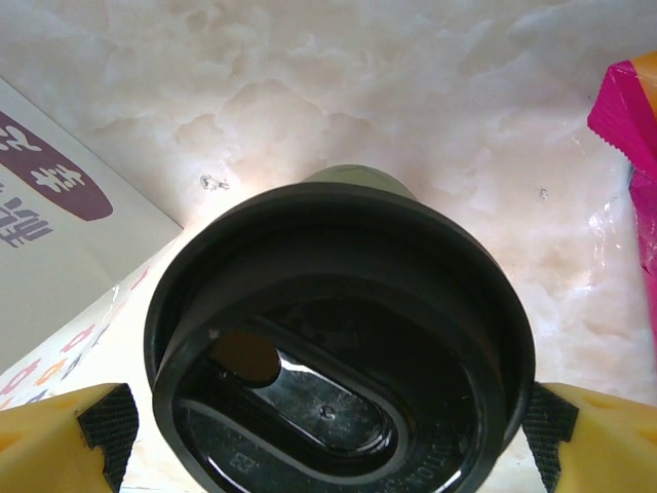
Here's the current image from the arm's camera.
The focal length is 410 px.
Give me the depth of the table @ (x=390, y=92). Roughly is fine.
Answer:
Somewhere near 0.17 metres.
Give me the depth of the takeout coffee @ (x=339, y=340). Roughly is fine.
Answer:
Somewhere near 0.08 metres.
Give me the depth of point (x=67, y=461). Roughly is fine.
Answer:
Somewhere near 0.07 metres.
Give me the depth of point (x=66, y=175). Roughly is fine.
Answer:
Somewhere near 0.16 metres.
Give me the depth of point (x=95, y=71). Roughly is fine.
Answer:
Somewhere near 0.18 metres.
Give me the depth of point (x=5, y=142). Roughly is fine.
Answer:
Somewhere near 0.15 metres.
